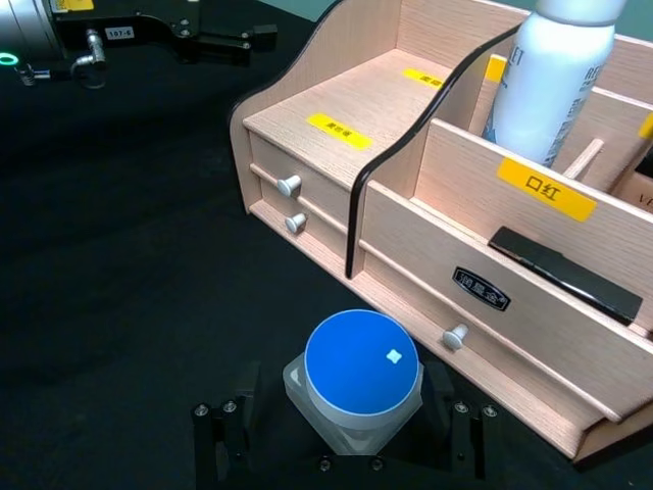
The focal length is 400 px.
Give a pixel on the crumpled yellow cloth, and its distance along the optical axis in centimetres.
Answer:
I can't tell, because I don't see any crumpled yellow cloth.
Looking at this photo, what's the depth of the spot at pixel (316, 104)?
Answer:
29.0 cm
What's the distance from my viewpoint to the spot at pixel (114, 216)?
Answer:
33.0 cm
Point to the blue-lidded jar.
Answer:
(361, 372)
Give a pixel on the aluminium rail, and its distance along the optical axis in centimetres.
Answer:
I can't find the aluminium rail in this picture.
